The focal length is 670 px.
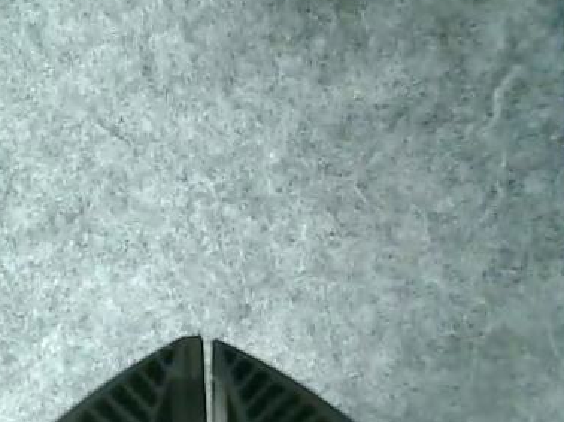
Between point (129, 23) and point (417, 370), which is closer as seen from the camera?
point (129, 23)

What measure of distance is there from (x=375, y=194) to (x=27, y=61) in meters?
0.12

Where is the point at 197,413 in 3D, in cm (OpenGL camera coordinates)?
(-1.5, -3.7, -12.0)

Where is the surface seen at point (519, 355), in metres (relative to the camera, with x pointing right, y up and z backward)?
(0.083, -0.051, -0.239)

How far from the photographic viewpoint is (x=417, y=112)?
0.22 metres

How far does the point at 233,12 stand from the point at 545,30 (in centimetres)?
9.4

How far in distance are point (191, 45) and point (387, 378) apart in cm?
13.1

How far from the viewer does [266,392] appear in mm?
114

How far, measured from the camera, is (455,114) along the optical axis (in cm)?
21.7

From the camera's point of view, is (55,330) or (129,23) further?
(55,330)

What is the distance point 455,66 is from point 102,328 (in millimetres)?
144

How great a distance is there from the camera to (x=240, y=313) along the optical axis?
229mm

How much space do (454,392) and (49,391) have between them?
14.4 cm

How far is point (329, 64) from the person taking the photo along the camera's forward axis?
0.21 metres

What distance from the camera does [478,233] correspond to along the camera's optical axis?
0.23m

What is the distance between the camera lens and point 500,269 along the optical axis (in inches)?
9.07

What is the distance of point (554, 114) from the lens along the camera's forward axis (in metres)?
0.22

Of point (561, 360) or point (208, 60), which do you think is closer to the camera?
point (208, 60)

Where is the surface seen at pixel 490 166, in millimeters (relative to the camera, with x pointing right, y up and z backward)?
(67, 14, -221)

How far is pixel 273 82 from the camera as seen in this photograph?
211 mm

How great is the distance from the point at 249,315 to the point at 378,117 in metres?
0.08
